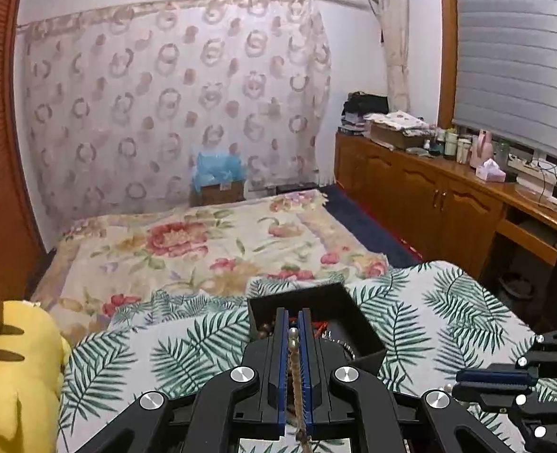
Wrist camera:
Question: Pixel <431, 206> and pixel <218, 111>: which is further from the camera? Tell me briefly.
Answer: Pixel <218, 111> is the farther one.

Question: What depth would a depth sensor at the camera report for pixel <266, 28>? Tell me briefly.
Answer: That's 1.77 meters.

Question: Which has the lower depth value, pixel <71, 149> or pixel <256, 403>? Tell me briefly.
Answer: It's pixel <256, 403>.

Question: From the camera, how far is pixel <471, 230>? Tell me briefly.
Answer: I'd say 1.25 meters.

Question: I'd like the distance from the camera to pixel <441, 364>. Tell me briefly.
Answer: Somewhere near 0.31 meters.

Question: Roughly how far is pixel <431, 206> from pixel <71, 149> in the actual scene? Tell me briefly.
Answer: 2.35 meters

